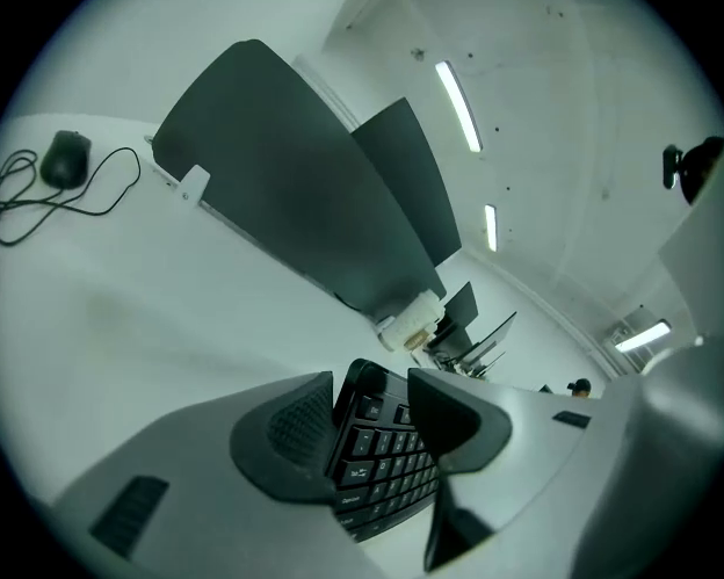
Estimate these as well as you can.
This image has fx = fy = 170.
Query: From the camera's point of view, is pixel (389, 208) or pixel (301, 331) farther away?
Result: pixel (389, 208)
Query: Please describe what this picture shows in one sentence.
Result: A fisheye view past the two fingers of a gripper shows a black keyboard held or positioned between them, above a white desk with a corded mouse and dark panels, in a white room with ceiling lights.
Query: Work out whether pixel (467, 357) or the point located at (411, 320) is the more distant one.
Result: pixel (467, 357)
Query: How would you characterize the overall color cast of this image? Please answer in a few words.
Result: A cool, greenish tint.
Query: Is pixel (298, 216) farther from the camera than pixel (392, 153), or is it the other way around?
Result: pixel (392, 153)
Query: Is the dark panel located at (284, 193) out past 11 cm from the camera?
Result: yes
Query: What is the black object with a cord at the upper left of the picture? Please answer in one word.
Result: Mouse
